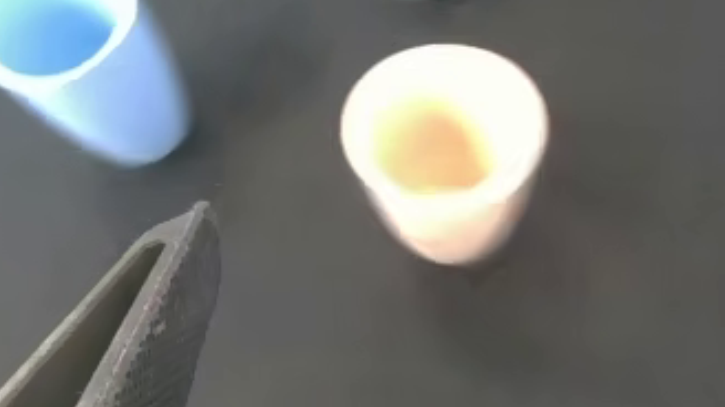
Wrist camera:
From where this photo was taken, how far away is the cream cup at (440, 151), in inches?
14 in
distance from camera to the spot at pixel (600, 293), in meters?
0.37 m
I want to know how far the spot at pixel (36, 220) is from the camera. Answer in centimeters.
44 cm
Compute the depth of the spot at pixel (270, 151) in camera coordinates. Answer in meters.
0.44 m
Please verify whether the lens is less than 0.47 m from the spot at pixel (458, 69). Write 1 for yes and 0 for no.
1
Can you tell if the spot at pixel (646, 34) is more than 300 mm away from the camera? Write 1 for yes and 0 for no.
1
